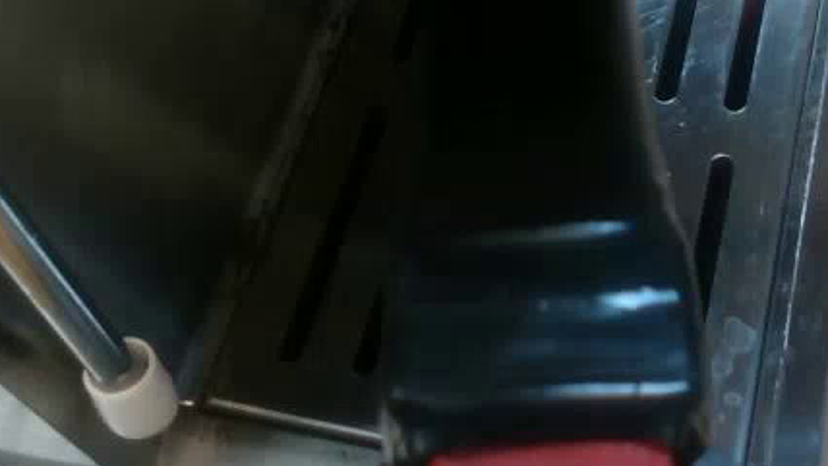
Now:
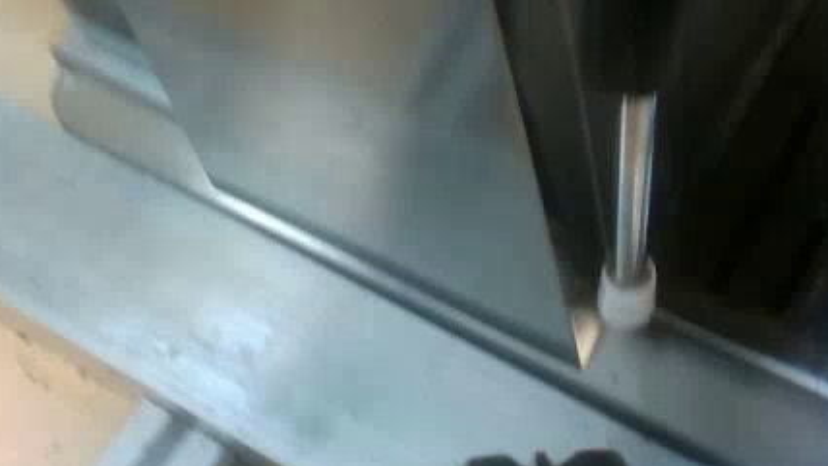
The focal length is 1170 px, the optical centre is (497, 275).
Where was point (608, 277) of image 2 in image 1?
[91, 383]
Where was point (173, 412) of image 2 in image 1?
out of view
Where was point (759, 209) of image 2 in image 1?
[332, 251]
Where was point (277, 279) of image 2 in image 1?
out of view
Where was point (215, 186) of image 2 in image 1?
out of view
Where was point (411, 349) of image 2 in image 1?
out of view
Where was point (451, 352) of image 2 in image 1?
out of view
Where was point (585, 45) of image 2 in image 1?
out of view
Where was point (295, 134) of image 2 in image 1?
out of view
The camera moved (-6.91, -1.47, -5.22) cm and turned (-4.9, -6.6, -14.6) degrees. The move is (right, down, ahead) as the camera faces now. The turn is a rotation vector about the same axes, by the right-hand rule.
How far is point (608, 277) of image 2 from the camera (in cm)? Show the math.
Same point in image 1: (91, 383)
Lens distortion: small
Without the rotation = (91, 383) rotated by (4.9, 6.6, 14.6) degrees = (235, 196)
Shift in x = 235 - 608 = -373 px
Pixels from centre = 235 - 497 = -262 px
Depth = (focal length * move right - pixels from centre * move ahead) / shift = (1170 * (-6.91) - (-262) * (-5.22)) / (-373) = (-8084.7 - 1367.64) / (-373) = -9452.34 / (-373) = 25.3 cm
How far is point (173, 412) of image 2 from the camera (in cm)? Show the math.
Same point in image 1: out of view, so can't triangulate
Estimated depth: about 31.7 cm
